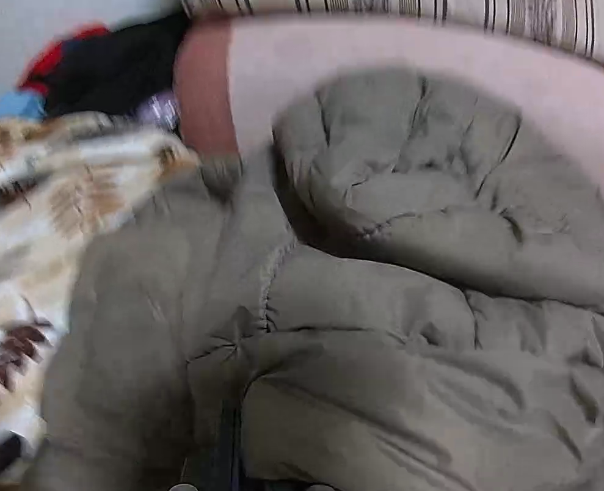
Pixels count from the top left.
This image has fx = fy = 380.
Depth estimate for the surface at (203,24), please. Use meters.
0.530 meters
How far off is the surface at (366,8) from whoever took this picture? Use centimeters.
47.0 centimeters
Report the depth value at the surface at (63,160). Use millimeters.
480 millimeters
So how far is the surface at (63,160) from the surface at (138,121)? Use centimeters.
13.6 centimeters
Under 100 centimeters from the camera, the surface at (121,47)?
yes
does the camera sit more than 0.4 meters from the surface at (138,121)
yes
